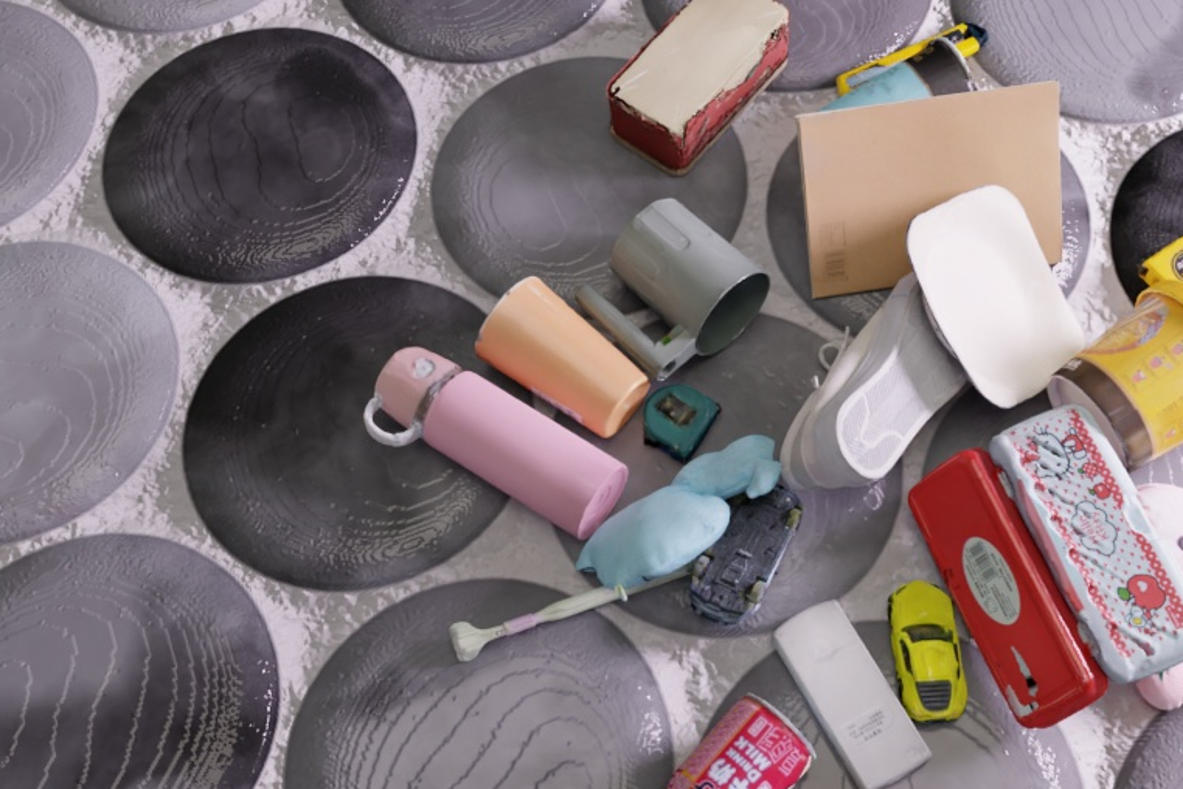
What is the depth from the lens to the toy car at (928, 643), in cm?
102.2
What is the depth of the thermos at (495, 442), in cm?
107.1
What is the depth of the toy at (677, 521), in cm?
103.7
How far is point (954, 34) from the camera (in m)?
1.249
